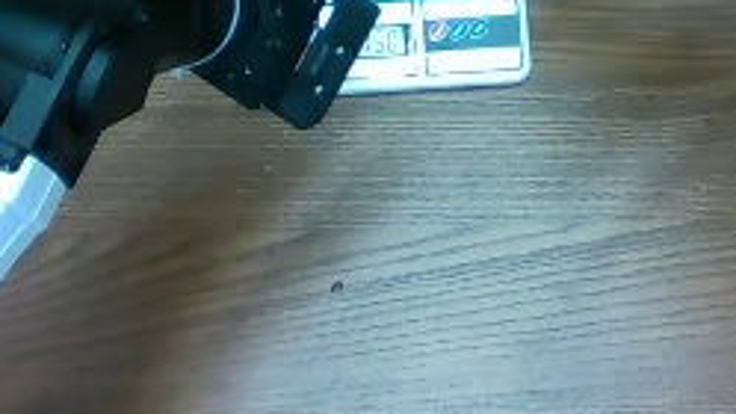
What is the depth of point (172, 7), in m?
0.525
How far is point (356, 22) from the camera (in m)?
0.612
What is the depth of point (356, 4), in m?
0.611
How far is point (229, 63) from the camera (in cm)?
60.6
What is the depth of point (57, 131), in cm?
43.4
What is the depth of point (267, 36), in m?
0.598
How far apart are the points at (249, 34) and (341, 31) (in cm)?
4.3
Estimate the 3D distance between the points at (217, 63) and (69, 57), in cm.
18.2
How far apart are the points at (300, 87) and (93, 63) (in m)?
0.185
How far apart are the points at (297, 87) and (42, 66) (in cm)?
20.3
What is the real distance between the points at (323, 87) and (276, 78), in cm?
2.6
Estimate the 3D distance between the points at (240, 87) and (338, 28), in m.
0.052
